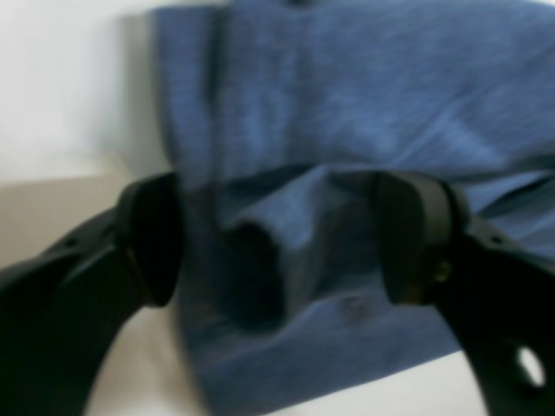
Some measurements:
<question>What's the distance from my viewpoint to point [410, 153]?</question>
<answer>That's 11.3 centimeters.</answer>
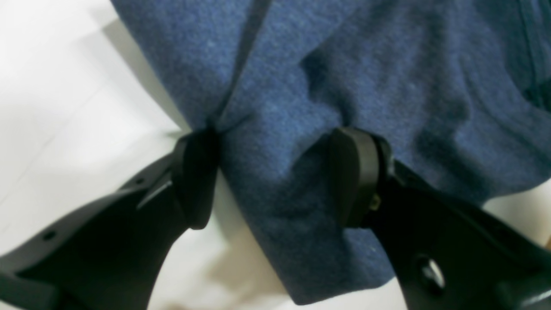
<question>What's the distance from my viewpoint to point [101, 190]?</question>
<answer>That's 11.6 centimeters.</answer>
